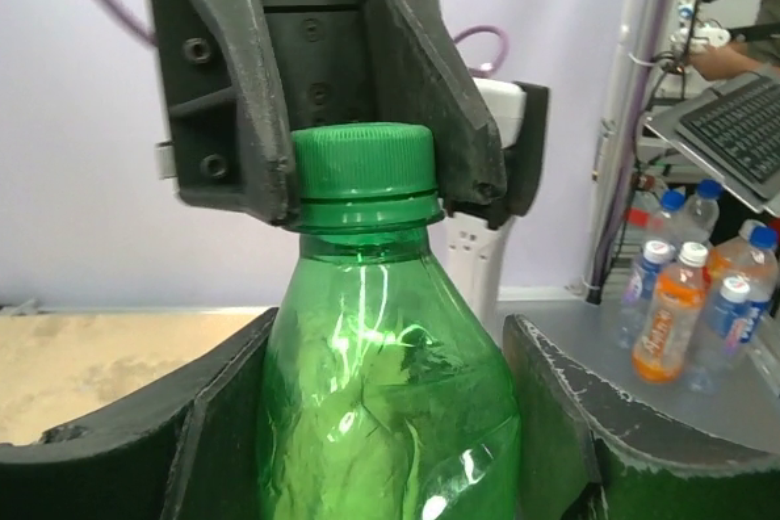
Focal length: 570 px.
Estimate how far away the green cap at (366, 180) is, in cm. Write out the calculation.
Real size ≈ 1.9 cm
Edge pixels: (363, 124), (369, 230)
Size in the image = sqrt((369 - 363)^2 + (230 - 124)^2) = 106 px
Distance from the camera = focal length * real size / size in the image = 570 * 1.9 / 106 = 10.2 cm
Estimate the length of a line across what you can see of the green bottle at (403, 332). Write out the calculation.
Real size ≈ 4.2 cm
Edge pixels: (272, 332), (485, 332)
Size in the image = 485 - 272 = 213 px
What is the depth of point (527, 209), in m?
0.542
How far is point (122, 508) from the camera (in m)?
0.060
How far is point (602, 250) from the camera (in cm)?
94.9
